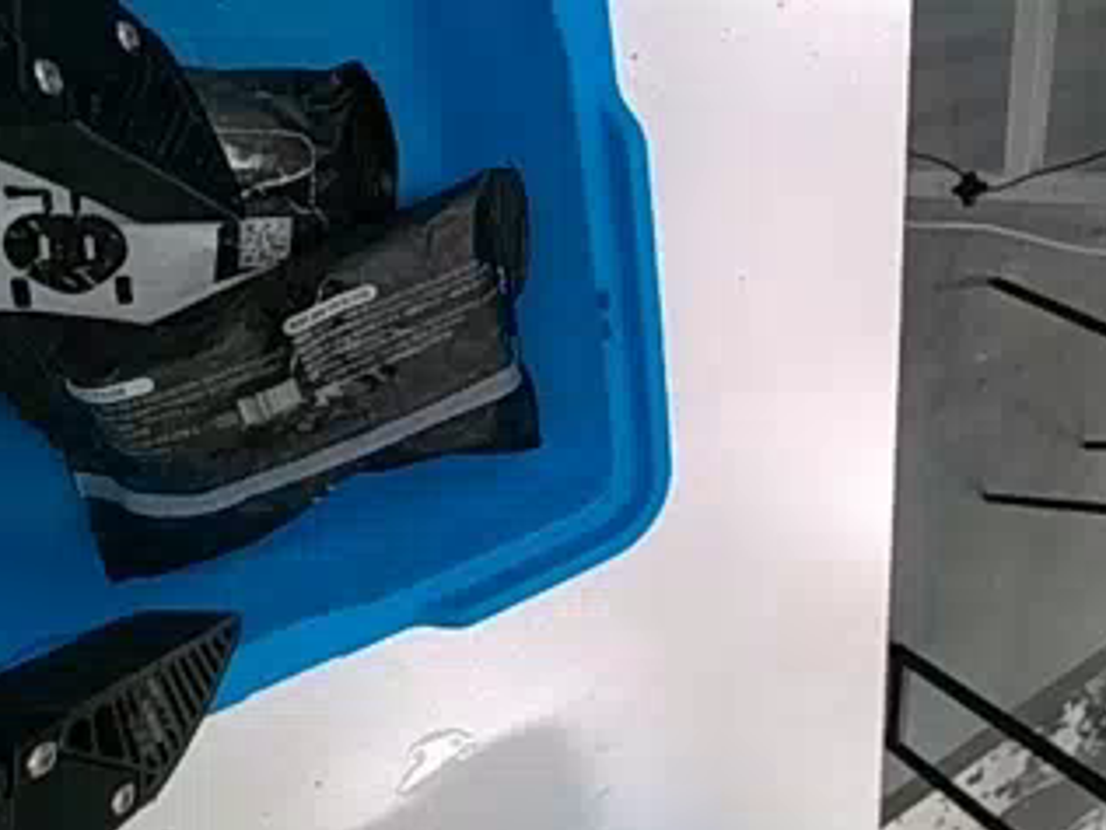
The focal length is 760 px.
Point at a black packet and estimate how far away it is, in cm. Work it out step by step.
Location: (337, 372)
Edge pixels: (58, 447), (513, 320)
Apparent size = √((513 - 58)² + (447 - 320)²) = 472 px
Physical size ≈ 11.7 cm
Depth = focal length × physical size / apparent size = 760 × 11.7 / 472 = 18.8 cm
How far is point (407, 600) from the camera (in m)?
0.208
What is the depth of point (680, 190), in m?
0.288
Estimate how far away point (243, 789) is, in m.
0.284
